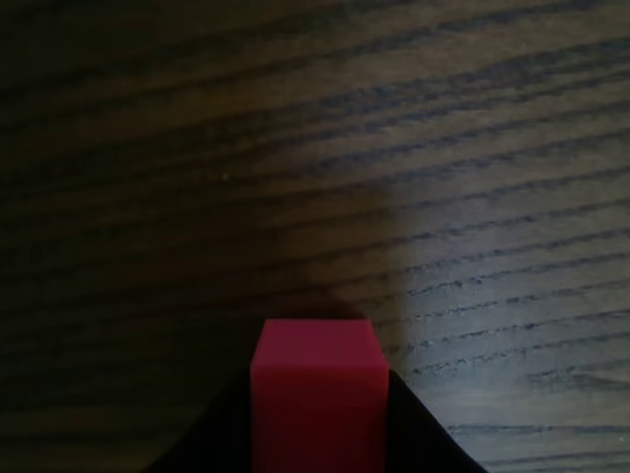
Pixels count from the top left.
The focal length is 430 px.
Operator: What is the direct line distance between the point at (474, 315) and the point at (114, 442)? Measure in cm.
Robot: ~9.7 cm
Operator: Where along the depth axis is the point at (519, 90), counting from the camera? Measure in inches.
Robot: ~4.1 in
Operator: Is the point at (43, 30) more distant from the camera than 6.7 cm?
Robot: yes
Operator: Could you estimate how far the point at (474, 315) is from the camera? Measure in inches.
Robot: ~4.3 in
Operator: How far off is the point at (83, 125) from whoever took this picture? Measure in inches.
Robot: ~3.8 in
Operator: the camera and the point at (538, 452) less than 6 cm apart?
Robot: no
